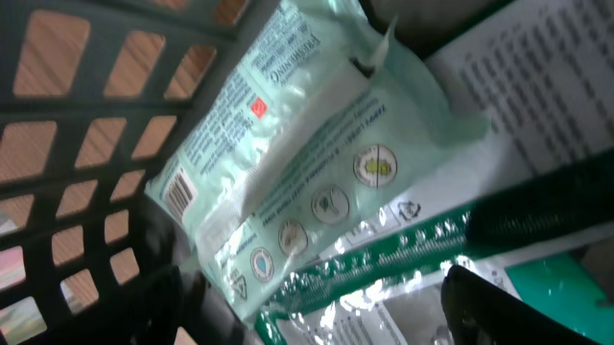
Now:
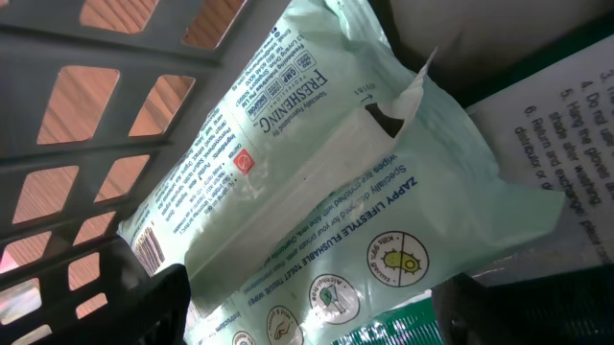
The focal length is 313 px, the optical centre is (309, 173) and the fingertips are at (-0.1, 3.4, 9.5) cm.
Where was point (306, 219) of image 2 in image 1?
[307, 146]
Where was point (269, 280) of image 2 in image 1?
[279, 202]
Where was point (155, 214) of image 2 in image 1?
[184, 161]
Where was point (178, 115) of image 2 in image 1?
[202, 80]
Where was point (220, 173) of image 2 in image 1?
[239, 118]
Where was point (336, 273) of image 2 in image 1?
[331, 183]
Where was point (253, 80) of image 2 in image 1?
[264, 45]
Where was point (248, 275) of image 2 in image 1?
[263, 199]
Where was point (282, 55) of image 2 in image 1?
[286, 24]
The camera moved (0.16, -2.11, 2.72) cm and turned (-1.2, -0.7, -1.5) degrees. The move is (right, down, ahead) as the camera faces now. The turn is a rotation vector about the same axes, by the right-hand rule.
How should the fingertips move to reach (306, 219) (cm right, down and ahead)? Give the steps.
In image 1: (307, 146)
Lens distortion: small
Corrected for the turn = (307, 146) rotated by (1.2, 0.7, 1.5) degrees = (312, 139)
Parallax in y = 139 - 219 = -80 px
Pixels from centre = 139 - 173 = -34 px
Depth = (focal length * move down - pixels from centre * move ahead) / parallax = (313 * (-2.11) - (-34) * 2.72) / (-80) = (-660.43 - (-92.48)) / (-80) = -567.95 / (-80) = 7.1 cm
Right of the camera = (x - centre x) * depth / focal length = (306 - 309) * 7.1 / 313 = -0.1 cm
Down from the camera = (y - centre y) * depth / focal length = (219 - 173) * 7.1 / 313 = 1.0 cm
Offset = (right, down, depth) - fingertips = (-0.1, 1.0, 7.1) - (-0.1, 3.4, 9.5) = (0.0, -2.4, -2.4) cm
If I closed now, would that point be between the fingertips? no
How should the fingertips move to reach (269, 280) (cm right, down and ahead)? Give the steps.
In image 1: (279, 202)
Lens distortion: small
Corrected for the turn = (279, 202) rotated by (1.2, 0.7, 1.5) degrees = (282, 195)
Parallax in y = 195 - 280 = -85 px
Pixels from centre = 195 - 173 = 22 px
Depth = (focal length * move down - pixels from centre * move ahead) / parallax = (313 * (-2.11) - 22 * 2.72) / (-85) = (-660.43 - 59.84) / (-85) = -720.27 / (-85) = 8.5 cm
Right of the camera = (x - centre x) * depth / focal length = (269 - 309) * 8.5 / 313 = -1.1 cm
Down from the camera = (y - centre y) * depth / focal length = (280 - 173) * 8.5 / 313 = 2.9 cm
Offset = (right, down, depth) - fingertips = (-1.1, 2.9, 8.5) - (-0.1, 3.4, 9.5) = (-1.0, -0.5, -1.0) cm
If I closed now, would that point be between the fingertips? yes
